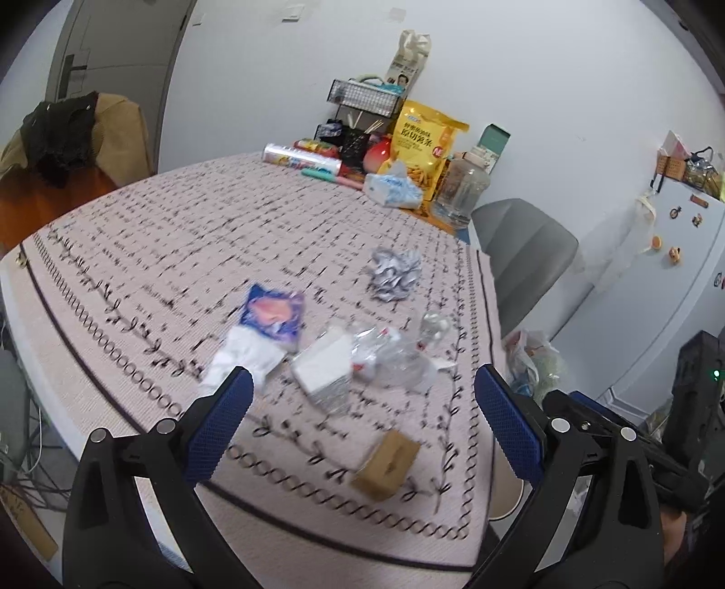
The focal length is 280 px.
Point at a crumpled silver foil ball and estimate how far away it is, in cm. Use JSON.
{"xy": [394, 272], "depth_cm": 33.4}
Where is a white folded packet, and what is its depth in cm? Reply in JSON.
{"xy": [326, 367], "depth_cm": 19.1}
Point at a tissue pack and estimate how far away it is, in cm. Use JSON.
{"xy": [394, 188], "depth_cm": 61.6}
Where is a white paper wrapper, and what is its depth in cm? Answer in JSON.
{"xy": [245, 354], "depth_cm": 18.4}
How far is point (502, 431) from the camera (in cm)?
8.3
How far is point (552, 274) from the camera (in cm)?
68.7
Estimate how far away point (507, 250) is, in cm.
93.1
